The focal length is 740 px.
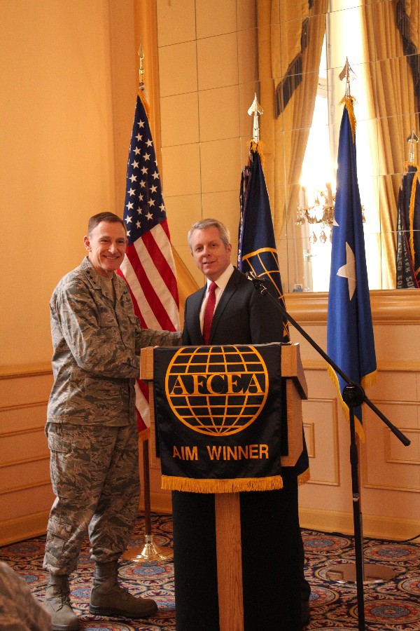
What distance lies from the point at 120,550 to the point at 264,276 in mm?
1712

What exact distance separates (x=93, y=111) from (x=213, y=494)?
3791mm

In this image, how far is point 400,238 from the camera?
15.6 ft

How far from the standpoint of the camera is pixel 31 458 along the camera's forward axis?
498cm

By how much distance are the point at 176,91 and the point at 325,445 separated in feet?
9.31

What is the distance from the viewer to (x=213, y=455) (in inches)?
102

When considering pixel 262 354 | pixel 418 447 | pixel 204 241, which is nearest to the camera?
pixel 262 354

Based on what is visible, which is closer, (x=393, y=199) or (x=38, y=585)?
(x=38, y=585)

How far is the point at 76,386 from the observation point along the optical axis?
336cm

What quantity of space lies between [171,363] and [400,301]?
2.44 meters

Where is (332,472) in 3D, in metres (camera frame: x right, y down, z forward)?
(0.81, 1.04, 4.87)

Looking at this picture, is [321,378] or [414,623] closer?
[414,623]

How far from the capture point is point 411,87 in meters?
4.69

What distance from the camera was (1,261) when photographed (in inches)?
191

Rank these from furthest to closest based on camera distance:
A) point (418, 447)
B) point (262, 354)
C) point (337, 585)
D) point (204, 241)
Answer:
point (418, 447), point (337, 585), point (204, 241), point (262, 354)

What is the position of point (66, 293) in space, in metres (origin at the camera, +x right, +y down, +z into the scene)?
(-0.65, -0.10, 3.35)

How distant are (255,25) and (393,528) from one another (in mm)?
3565

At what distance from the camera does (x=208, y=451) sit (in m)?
2.60

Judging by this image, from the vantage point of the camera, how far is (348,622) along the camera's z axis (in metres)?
3.34

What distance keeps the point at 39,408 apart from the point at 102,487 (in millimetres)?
1729

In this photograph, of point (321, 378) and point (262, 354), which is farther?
point (321, 378)

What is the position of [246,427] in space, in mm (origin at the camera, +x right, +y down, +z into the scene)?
(126, 389, 2564)

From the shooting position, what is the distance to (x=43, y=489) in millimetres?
5074
